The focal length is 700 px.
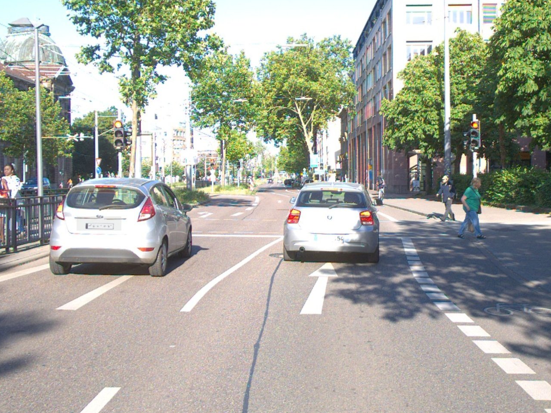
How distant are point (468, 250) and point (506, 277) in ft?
12.8

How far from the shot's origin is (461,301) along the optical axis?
887 centimetres

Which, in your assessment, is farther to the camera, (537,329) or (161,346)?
(537,329)

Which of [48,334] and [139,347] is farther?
[48,334]

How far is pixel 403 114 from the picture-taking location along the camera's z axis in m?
44.4

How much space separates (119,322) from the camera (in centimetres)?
772

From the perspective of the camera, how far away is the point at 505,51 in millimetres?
27923

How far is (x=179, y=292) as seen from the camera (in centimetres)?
955

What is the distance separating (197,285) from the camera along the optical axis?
10.3 meters

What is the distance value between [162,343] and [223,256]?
7003 millimetres

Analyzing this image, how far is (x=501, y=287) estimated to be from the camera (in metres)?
9.96

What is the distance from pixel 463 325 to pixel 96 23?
21.1 metres

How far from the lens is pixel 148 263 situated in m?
10.3

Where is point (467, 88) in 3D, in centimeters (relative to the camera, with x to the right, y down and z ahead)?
(1208, -709, 4283)

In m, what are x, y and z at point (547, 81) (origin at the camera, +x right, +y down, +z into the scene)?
(11.99, -5.25, 29.70)

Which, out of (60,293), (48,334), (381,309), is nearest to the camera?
(48,334)

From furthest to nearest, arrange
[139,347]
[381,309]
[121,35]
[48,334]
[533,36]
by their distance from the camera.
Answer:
[533,36], [121,35], [381,309], [48,334], [139,347]

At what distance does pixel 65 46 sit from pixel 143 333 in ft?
85.9

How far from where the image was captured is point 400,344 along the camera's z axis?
667cm

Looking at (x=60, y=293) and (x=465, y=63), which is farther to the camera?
(x=465, y=63)

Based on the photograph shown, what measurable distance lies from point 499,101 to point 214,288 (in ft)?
74.7

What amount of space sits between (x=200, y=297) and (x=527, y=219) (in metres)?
17.4

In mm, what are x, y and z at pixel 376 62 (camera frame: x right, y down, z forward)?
(11464, -15622, 78154)
